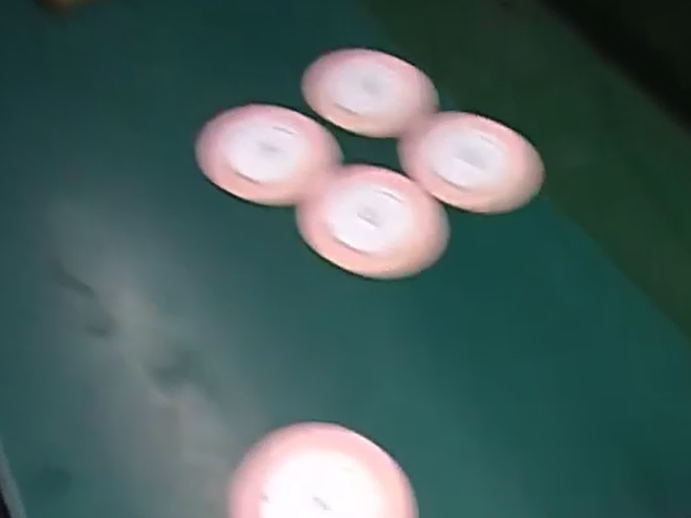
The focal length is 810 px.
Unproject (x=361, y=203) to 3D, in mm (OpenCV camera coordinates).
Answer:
(12, -43, 632)

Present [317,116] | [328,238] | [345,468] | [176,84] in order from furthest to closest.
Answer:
[176,84], [317,116], [328,238], [345,468]

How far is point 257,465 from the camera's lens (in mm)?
498

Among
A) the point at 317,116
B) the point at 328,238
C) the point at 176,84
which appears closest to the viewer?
the point at 328,238

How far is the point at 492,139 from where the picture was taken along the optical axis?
669 mm

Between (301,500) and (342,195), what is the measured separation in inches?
9.65

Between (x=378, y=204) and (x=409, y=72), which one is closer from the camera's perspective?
(x=378, y=204)

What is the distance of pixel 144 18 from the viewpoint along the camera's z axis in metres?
0.80

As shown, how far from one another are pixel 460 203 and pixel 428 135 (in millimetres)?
60

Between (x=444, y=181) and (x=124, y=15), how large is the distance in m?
0.37

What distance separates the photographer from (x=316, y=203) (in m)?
0.63

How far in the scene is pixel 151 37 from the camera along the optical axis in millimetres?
789

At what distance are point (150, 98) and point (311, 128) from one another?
19.0 cm

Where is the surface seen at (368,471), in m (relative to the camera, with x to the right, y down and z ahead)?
(0.014, 0.131, 0.502)

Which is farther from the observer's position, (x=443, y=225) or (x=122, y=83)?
(x=122, y=83)

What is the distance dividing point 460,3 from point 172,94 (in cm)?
42.0

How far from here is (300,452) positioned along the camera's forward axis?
0.50m

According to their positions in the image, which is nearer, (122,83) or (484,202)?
(484,202)

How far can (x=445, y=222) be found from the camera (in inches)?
24.88

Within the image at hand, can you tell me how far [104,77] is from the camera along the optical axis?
0.79m

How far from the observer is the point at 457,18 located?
1.05m

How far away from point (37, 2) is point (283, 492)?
54.2 centimetres

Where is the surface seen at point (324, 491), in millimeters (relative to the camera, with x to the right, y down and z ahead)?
(-13, 141, 494)
